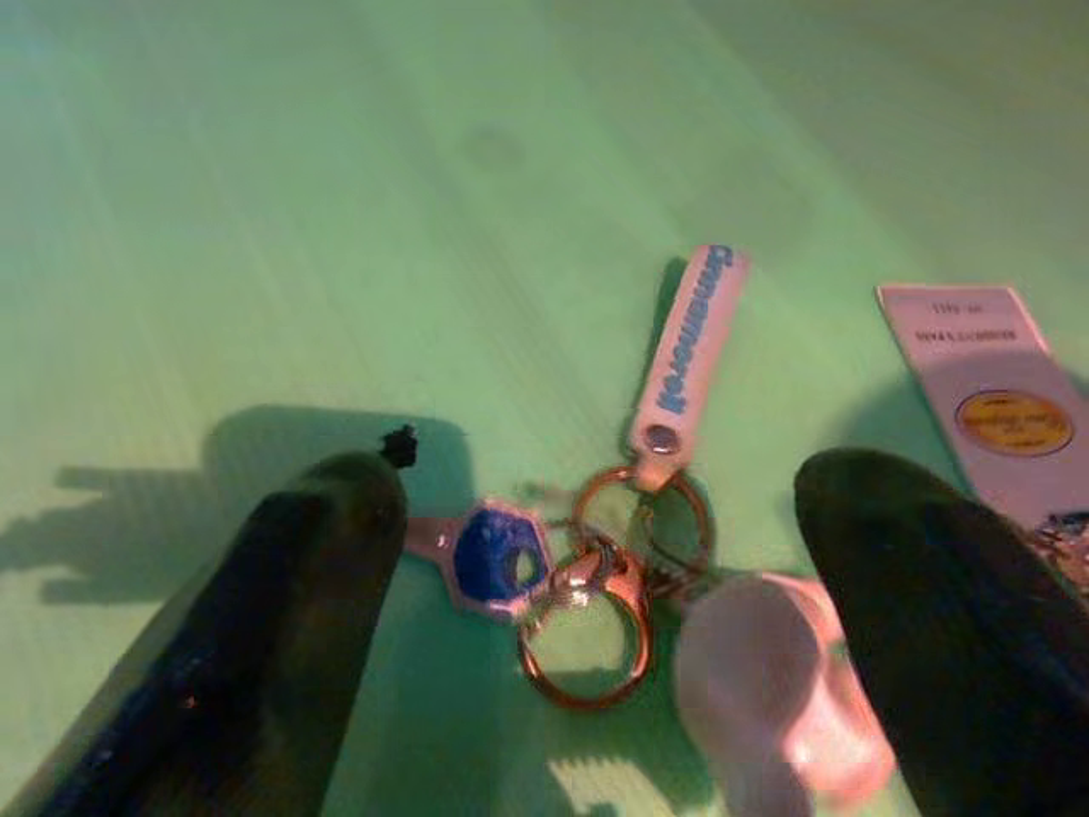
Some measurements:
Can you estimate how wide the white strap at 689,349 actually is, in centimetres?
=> 1.6
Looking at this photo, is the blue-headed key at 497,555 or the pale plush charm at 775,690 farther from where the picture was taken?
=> blue-headed key
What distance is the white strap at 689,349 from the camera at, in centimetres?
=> 17.8
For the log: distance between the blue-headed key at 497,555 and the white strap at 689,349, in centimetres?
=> 7.4
